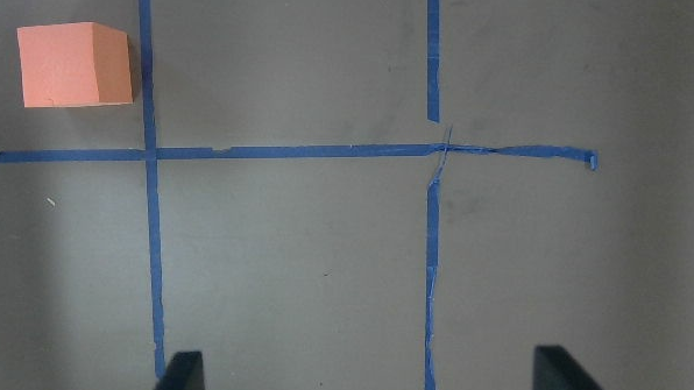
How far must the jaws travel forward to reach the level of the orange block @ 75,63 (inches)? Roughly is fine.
about 10 in
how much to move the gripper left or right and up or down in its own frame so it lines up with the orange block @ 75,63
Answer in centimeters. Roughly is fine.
20 cm to the left, 11 cm up
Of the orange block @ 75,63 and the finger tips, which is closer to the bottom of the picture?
the finger tips
